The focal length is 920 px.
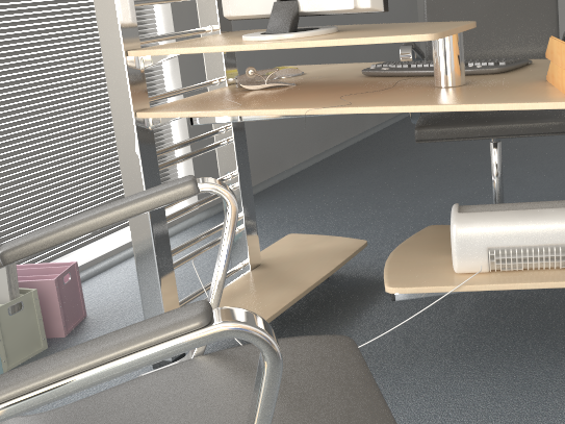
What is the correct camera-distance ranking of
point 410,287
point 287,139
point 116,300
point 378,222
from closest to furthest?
point 410,287
point 116,300
point 378,222
point 287,139

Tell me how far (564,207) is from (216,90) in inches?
43.2

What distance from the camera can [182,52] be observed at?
91.2 inches

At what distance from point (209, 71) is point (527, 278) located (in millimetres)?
1204

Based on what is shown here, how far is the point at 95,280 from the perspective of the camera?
139 inches

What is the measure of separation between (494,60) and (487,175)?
6.58 ft

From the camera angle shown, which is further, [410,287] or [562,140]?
[562,140]

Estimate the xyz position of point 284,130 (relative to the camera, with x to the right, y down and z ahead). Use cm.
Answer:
(1, -43, 496)

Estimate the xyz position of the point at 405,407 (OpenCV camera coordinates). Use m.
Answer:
(0.30, 0.48, 2.23)

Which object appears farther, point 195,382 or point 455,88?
point 455,88

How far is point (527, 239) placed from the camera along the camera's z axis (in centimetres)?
219

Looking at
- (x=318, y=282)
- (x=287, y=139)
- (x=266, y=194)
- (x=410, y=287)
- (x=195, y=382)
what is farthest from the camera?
(x=287, y=139)

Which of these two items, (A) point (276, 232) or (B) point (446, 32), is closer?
(B) point (446, 32)

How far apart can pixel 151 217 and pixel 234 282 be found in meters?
0.46

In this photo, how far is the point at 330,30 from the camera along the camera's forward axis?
90.6 inches

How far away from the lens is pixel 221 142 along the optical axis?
113 inches

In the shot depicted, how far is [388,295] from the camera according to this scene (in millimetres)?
3009

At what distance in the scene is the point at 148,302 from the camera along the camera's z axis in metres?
2.60

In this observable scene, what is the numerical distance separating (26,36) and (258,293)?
137 cm

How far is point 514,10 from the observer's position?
3.26m

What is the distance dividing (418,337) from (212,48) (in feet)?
3.33

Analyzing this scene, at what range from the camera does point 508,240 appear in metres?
2.20

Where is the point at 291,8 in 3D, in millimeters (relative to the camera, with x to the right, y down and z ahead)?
(25, -509, 2326)
